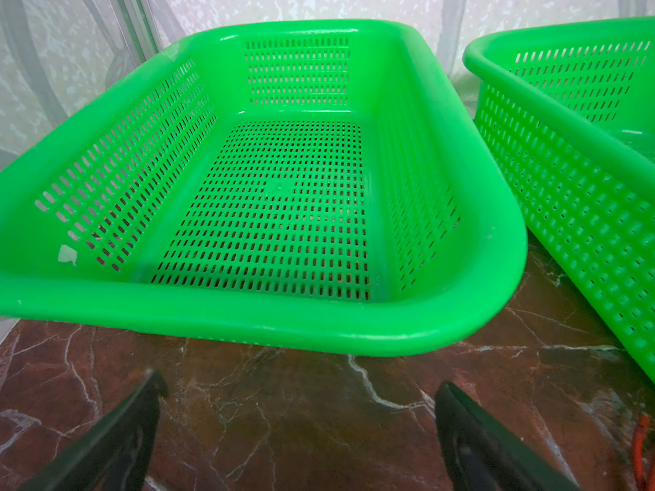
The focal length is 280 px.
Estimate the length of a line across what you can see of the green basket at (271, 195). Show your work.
True size: about 26.7 cm
Edge pixels: (26, 152), (515, 203)
Apparent size = sqrt((515 - 26)^2 + (203 - 152)^2) = 492 px
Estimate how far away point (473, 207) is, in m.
0.123
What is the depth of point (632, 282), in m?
0.150
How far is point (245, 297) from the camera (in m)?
0.100
